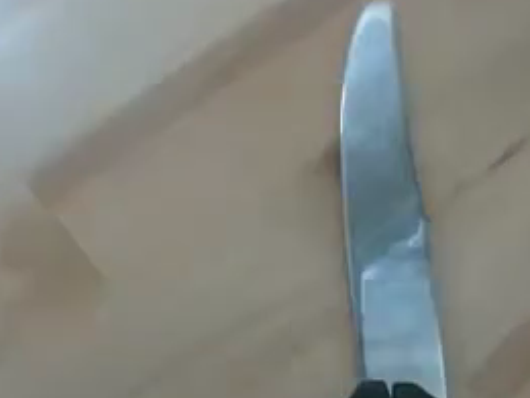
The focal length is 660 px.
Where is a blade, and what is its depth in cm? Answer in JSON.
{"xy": [394, 307], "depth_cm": 15.5}
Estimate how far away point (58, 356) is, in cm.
15.1
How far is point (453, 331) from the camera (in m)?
0.156
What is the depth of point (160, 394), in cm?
14.9
